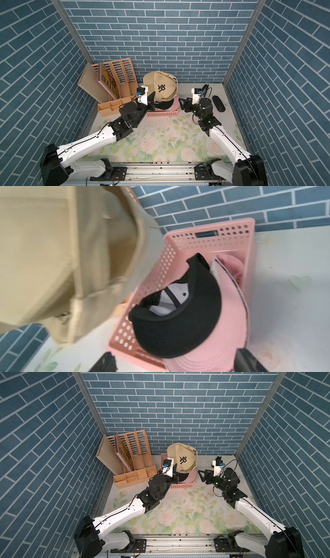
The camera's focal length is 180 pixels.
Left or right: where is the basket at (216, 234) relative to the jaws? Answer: Right.
